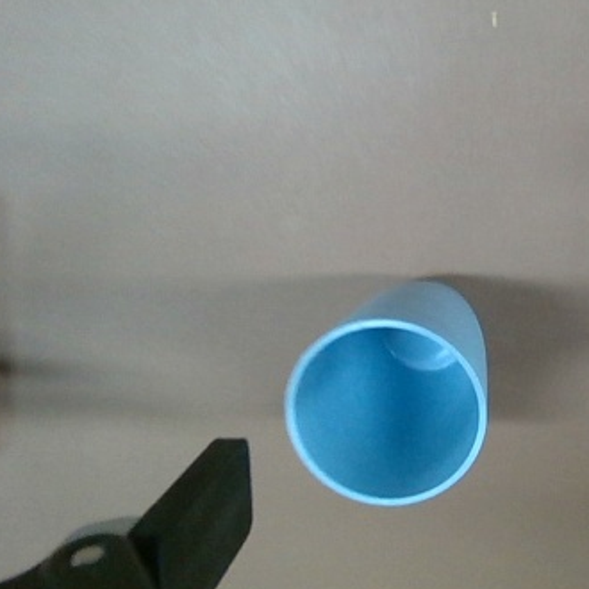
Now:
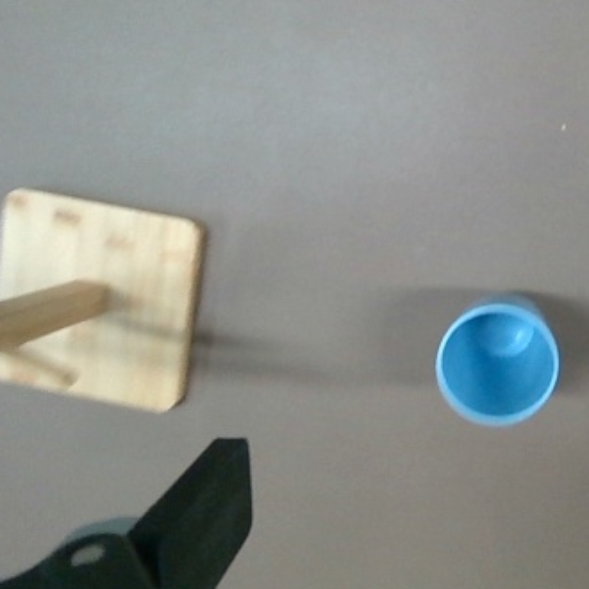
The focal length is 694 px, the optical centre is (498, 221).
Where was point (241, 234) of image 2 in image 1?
[32, 215]
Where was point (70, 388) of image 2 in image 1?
out of view
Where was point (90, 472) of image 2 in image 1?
out of view
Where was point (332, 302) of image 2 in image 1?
[174, 305]
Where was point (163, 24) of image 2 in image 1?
out of view
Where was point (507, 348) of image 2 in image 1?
[431, 358]
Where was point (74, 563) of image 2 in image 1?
on the gripper
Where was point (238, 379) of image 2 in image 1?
[56, 419]
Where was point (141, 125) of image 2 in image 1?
out of view
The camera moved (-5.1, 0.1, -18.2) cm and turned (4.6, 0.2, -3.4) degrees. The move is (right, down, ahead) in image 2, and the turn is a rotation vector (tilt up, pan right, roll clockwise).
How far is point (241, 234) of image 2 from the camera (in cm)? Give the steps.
In image 1: (32, 215)
Lens distortion: small
Corrected for the turn = (32, 215) rotated by (-4.6, -0.2, 3.4) degrees = (28, 243)
Disparity in x = 28 - 241 = -213 px
Pixels from centre = 28 - 498 = -470 px
Depth = (focal length * move right - pixels from centre * move ahead) / disparity = (694 * (-5.1) - (-470) * (-18.2)) / (-213) = (-3539.4 - 8554) / (-213) = -12093.4 / (-213) = 56.8 cm
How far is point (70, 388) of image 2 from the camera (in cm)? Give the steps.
In image 1: out of view, so can't triangulate
Depth by eye ≈ 56.9 cm
